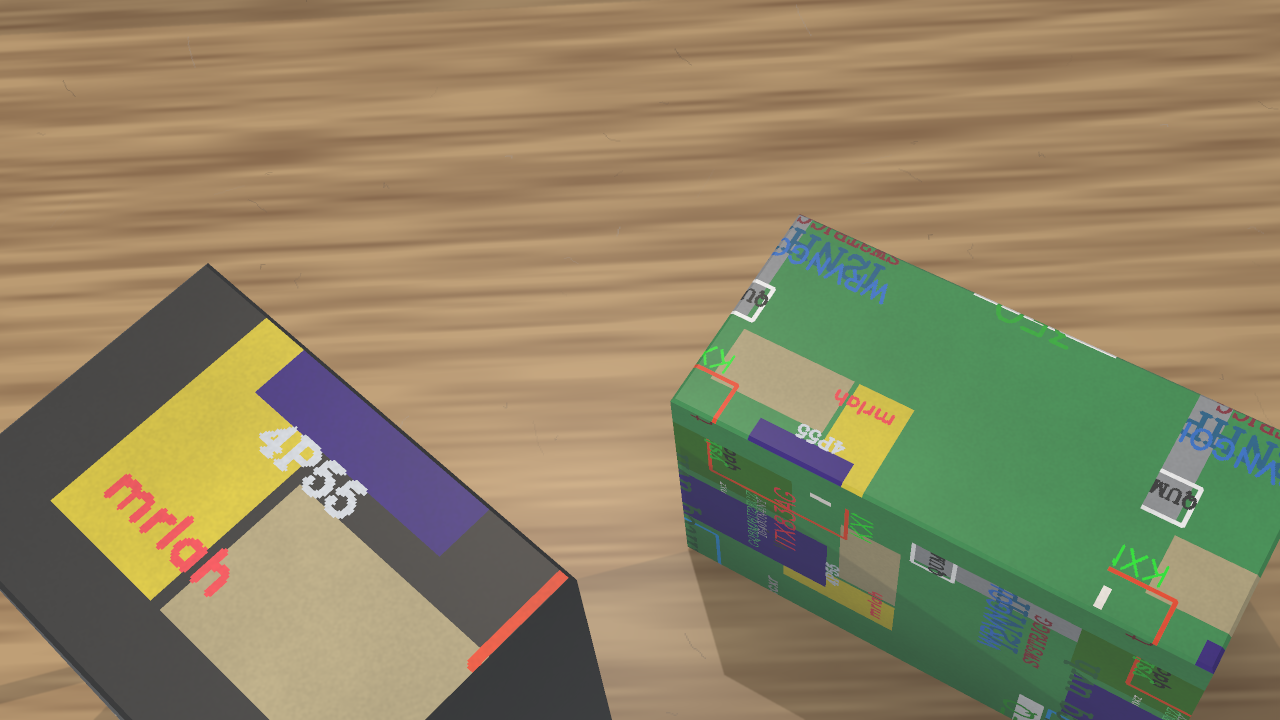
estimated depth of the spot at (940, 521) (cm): 36.9
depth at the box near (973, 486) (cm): 37.2
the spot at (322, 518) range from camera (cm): 28.2
